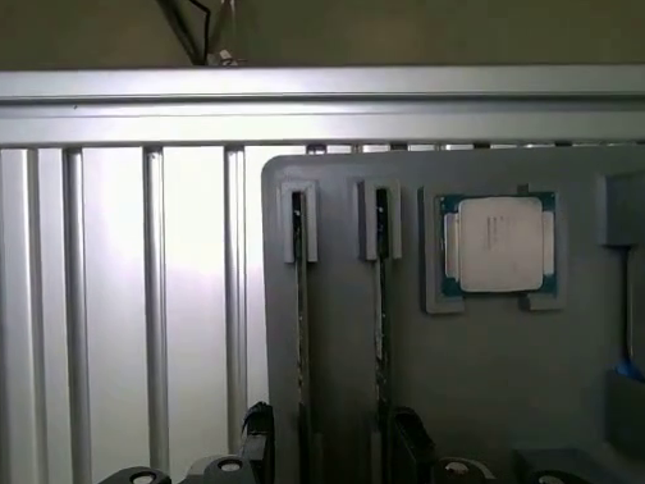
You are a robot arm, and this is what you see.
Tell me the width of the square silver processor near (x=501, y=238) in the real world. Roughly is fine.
5 centimeters

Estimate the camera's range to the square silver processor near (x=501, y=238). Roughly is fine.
22 centimeters

